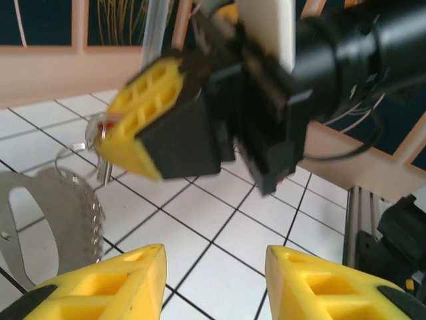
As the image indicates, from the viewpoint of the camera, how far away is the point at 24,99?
0.581 metres

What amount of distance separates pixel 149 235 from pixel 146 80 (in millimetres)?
285

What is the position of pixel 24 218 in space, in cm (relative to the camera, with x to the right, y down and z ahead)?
(-24.7, 7.6, 34.3)

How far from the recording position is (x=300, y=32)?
5.32 inches

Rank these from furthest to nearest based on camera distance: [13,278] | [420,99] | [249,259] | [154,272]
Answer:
[420,99] → [249,259] → [13,278] → [154,272]

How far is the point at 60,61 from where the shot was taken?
0.622 metres

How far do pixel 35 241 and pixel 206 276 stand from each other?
0.721 ft

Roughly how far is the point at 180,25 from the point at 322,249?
0.717 metres

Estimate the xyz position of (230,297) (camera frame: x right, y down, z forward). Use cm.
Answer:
(2.3, 17.4, 33.5)

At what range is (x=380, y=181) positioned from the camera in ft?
2.241

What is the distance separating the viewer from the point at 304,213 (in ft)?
1.757

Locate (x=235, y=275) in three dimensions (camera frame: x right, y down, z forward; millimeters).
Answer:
(33, 159, 365)

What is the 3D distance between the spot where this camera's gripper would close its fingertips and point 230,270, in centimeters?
30.1

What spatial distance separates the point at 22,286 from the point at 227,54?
1.044 feet

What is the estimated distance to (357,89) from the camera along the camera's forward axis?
0.140m

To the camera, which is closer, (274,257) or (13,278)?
(274,257)

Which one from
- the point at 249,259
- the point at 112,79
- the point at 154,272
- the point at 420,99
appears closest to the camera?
the point at 154,272

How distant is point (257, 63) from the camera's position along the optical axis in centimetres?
12.3

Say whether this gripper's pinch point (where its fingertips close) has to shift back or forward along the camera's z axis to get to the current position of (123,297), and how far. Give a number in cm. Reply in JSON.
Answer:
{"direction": "back", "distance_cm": 3.4}

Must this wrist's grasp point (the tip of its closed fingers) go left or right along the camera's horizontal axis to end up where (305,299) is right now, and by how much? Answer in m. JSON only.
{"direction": "right", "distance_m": 0.020}

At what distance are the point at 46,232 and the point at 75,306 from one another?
338 millimetres

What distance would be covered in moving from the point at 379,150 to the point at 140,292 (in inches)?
29.30

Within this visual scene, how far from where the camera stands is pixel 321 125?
704mm

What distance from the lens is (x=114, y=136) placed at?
133 millimetres

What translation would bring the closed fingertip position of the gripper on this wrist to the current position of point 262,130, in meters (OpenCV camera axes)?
(0.022, -0.049, 0.030)

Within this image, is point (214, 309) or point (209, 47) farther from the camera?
point (214, 309)

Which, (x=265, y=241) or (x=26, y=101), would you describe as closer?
(x=265, y=241)
